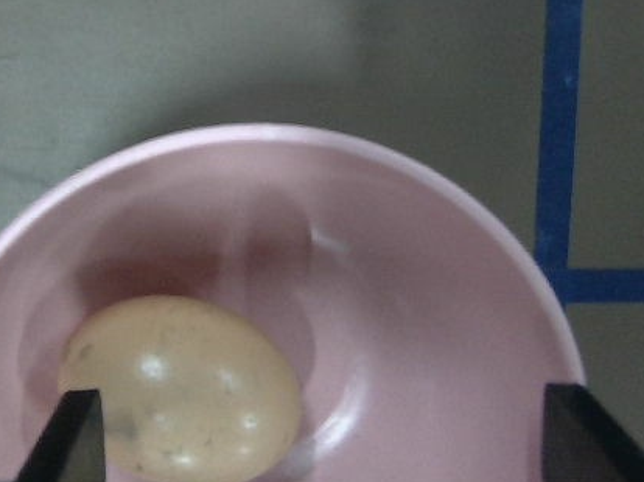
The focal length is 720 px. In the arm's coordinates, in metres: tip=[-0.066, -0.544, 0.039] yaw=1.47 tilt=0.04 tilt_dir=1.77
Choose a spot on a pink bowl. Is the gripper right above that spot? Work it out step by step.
Pink bowl: at (420, 328)
Going straight down, the gripper lands at: (303, 349)
Error right in the picture ≈ 0.028 m
Error up in the picture ≈ 0.009 m
Picture right, in the arm's axes = (cos(yaw), sin(yaw)) = (cos(1.47), sin(1.47)) = (0.101, 0.995)
Picture up, in the arm's axes = (-sin(yaw), cos(yaw)) = (-0.995, 0.101)
Move = error right · picture right + error up · picture up = 0.028 · (0.101, 0.995) + 0.009 · (-0.995, 0.101) = (-0.006, 0.029) m
Goal = tip + move = (-0.066, -0.544) + (-0.006, 0.029) = (-0.072, -0.515) m
Length of the move = √((-0.006)² + 0.029²) = 0.030 m
Lined up (within 0.02 m)? 0.030 ≥ 0.02, so no
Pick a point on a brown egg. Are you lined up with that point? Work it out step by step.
Brown egg: at (199, 392)
Going straight down, the gripper lands at: (303, 349)
Error right in the picture ≈ -0.027 m
Error up in the picture ≈ 0.000 m
Picture right, in the arm's axes = (cos(yaw), sin(yaw)) = (cos(1.47), sin(1.47)) = (0.101, 0.995)
Picture up, in the arm's axes = (-sin(yaw), cos(yaw)) = (-0.995, 0.101)
Move = error right · picture right + error up · picture up = -0.027 · (0.101, 0.995) + 0.000 · (-0.995, 0.101) = (-0.003, -0.027) m
Goal = tip + move = (-0.066, -0.544) + (-0.003, -0.027) = (-0.069, -0.571) m
Length of the move = √((-0.003)² + (-0.027)²) = 0.027 m
Lined up (within 0.02 m)? 0.027 ≥ 0.02, so no
